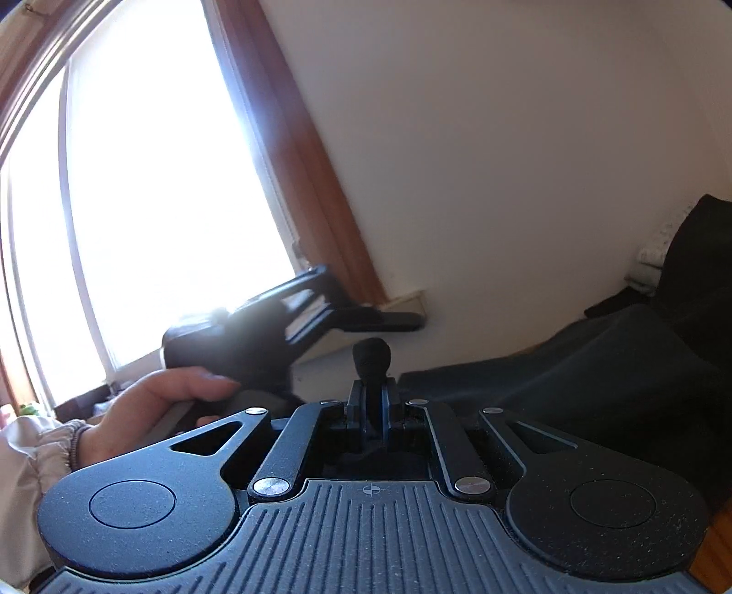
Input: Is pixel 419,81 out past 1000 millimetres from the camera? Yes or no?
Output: No.
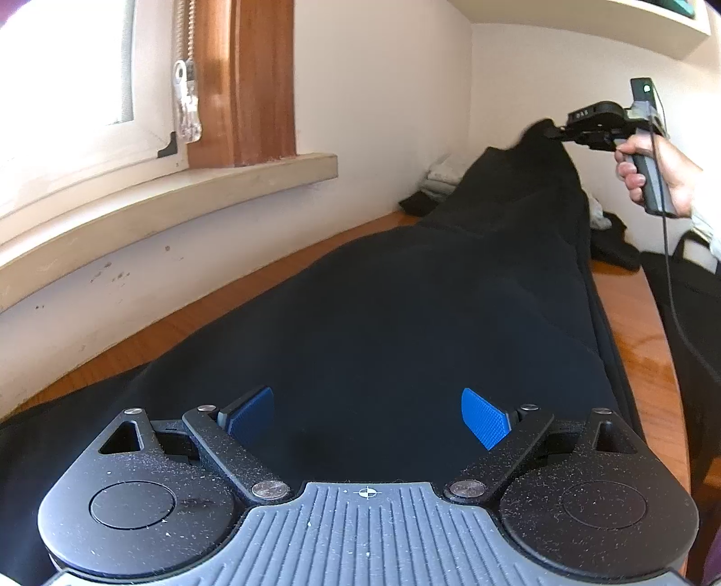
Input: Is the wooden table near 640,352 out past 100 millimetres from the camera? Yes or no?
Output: Yes.
